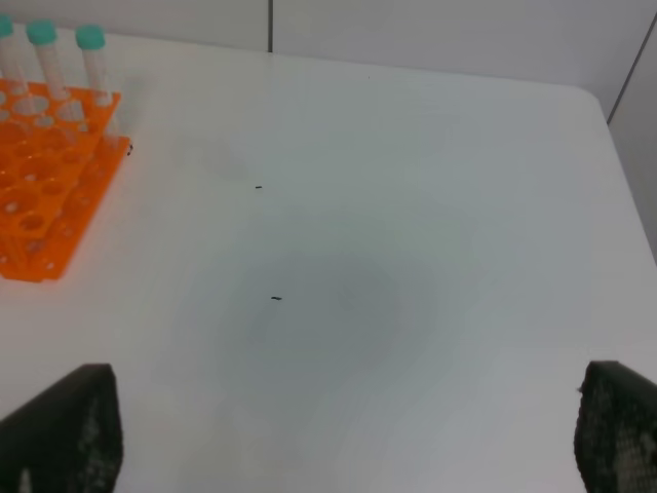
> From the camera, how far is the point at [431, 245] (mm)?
Approximately 521 millimeters
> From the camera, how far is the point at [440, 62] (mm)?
Approximately 701 millimeters
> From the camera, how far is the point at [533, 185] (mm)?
Approximately 585 millimeters
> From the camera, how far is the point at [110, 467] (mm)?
Approximately 115 millimeters
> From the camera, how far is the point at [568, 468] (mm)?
Approximately 397 millimeters
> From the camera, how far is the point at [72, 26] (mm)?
Approximately 704 millimeters
